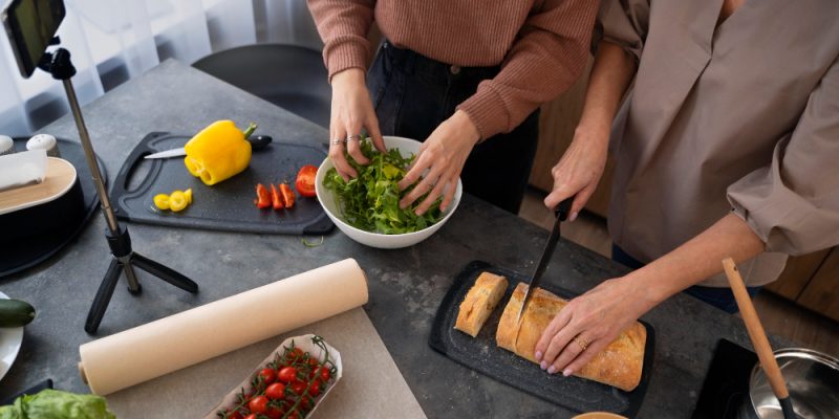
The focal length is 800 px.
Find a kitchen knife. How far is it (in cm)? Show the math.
Position in the image: (181, 152)
Edges: (144, 157), (272, 139)
Size in the image = sqrt((272 - 144)^2 + (157 - 139)^2) = 129 px
True size: about 21.9 cm
Distance from the camera = focal length * true size / size in the image = 800 * 21.9 / 129 = 135.8 cm
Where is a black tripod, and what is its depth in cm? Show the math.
Position in the image: (113, 230)
Edges: (55, 40), (134, 293)
Size in the image = sqrt((134 - 55)^2 + (293 - 40)^2) = 265 px
True size: about 35.5 cm
Distance from the camera = focal length * true size / size in the image = 800 * 35.5 / 265 = 107.2 cm
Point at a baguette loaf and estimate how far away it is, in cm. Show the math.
Position in the image: (538, 320)
Edges: (502, 313), (641, 368)
Size in the image = sqrt((641 - 502)^2 + (368 - 313)^2) = 149 px
True size: about 19.7 cm
Distance from the camera = focal length * true size / size in the image = 800 * 19.7 / 149 = 105.8 cm
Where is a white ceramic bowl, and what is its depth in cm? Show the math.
Position in the image: (377, 237)
Edges: (318, 200), (453, 211)
Size in the image = sqrt((453 - 318)^2 + (211 - 200)^2) = 135 px
True size: about 19.8 cm
Distance from the camera = focal length * true size / size in the image = 800 * 19.8 / 135 = 117.3 cm
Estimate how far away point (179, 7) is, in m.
1.81
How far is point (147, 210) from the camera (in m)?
1.24
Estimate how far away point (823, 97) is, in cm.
99.6
